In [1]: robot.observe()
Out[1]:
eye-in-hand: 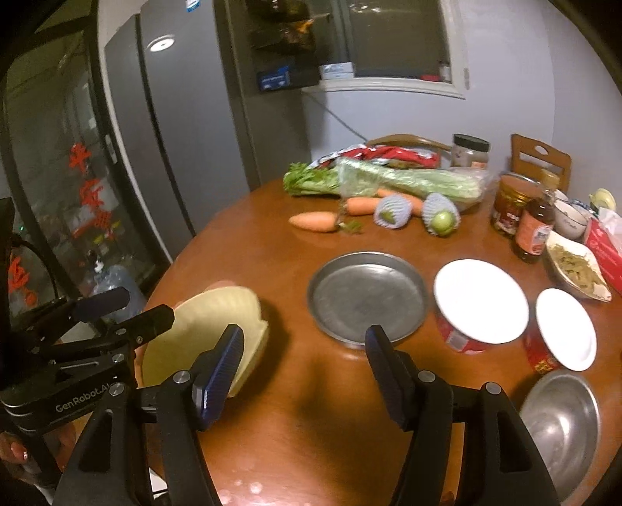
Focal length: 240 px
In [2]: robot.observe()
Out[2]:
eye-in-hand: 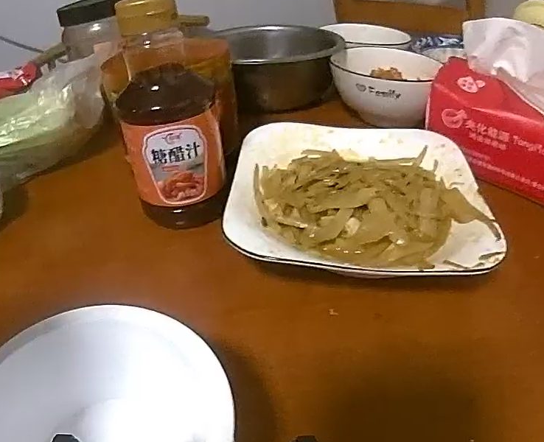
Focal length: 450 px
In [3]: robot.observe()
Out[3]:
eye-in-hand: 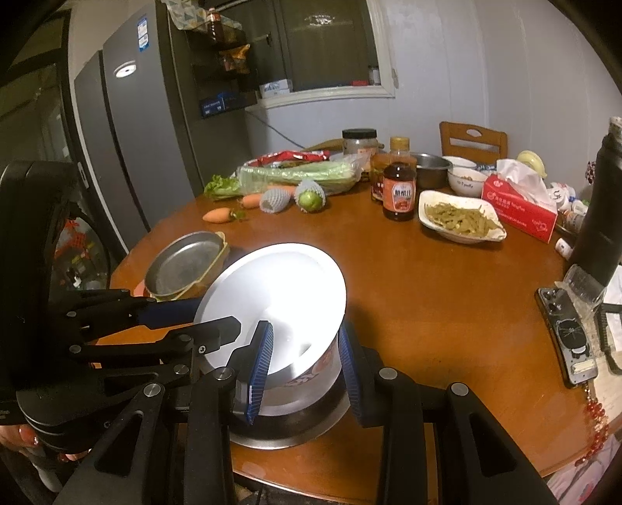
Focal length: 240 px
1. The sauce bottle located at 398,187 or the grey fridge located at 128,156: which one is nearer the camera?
the sauce bottle
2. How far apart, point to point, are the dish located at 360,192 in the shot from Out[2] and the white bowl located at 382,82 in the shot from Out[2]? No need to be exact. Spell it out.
fourteen centimetres
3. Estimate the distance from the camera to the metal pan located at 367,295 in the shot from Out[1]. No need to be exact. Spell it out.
twenty-seven centimetres
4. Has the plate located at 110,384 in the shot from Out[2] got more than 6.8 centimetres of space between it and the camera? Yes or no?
yes
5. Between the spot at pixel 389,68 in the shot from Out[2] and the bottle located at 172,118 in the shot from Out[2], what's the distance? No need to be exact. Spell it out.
twenty-nine centimetres
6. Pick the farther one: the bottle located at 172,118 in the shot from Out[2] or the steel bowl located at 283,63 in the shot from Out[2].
the steel bowl
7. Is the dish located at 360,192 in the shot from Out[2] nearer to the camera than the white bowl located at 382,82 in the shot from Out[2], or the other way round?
the dish
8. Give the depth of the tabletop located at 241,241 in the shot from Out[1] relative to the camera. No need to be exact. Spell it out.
forty centimetres
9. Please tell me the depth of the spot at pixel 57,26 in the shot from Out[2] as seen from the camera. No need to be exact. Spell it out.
one hundred fifteen centimetres
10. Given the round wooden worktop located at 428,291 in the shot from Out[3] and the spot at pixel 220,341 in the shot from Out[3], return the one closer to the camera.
the spot at pixel 220,341 in the shot from Out[3]
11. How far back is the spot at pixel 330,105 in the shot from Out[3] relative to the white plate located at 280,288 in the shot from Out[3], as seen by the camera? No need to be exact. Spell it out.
one hundred centimetres
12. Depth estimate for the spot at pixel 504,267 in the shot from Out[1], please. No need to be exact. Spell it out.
twenty-seven centimetres
